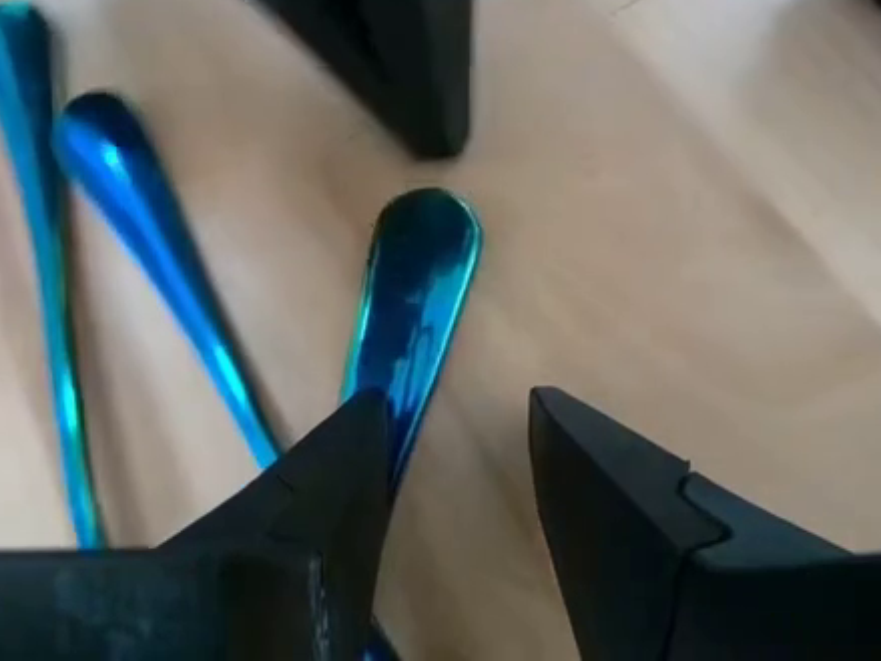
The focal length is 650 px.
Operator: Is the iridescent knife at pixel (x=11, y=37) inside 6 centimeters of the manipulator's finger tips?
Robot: nope
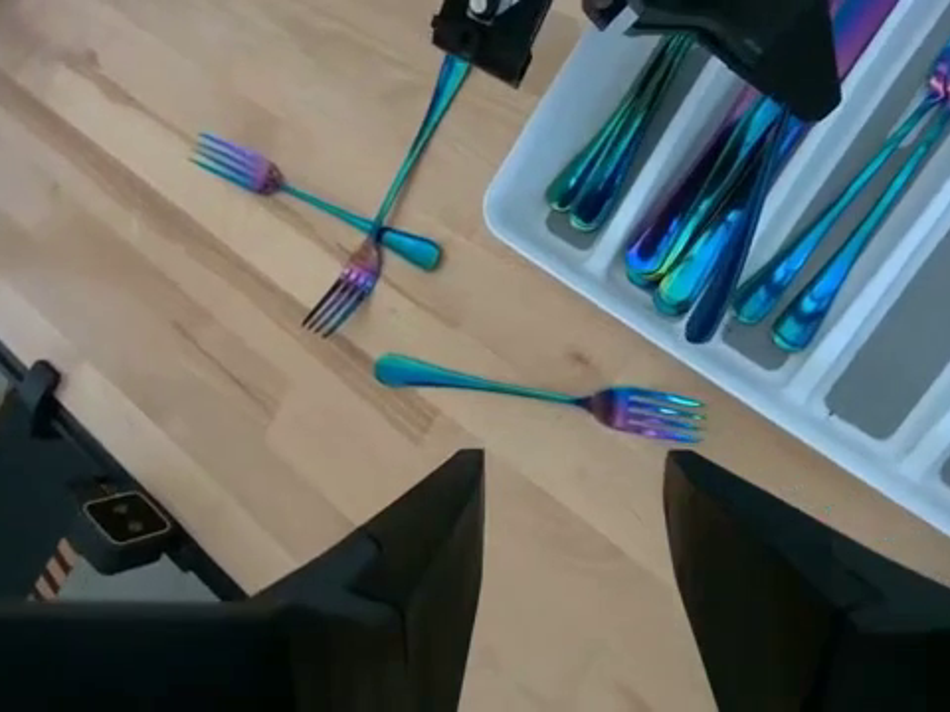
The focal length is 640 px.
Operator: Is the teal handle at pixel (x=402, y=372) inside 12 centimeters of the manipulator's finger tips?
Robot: nope
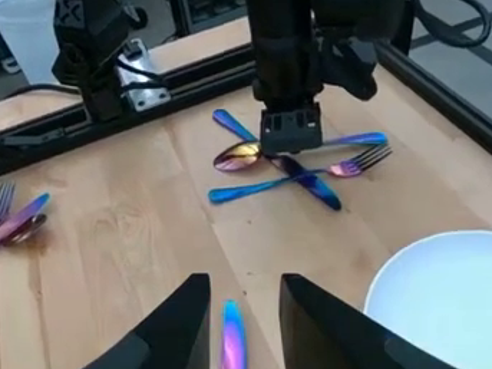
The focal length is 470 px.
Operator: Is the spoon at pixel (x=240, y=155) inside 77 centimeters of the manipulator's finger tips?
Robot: yep
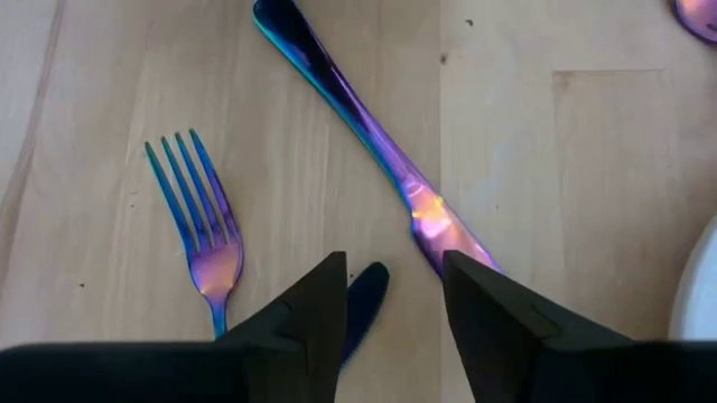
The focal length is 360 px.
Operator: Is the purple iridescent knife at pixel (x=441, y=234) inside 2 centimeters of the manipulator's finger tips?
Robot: nope
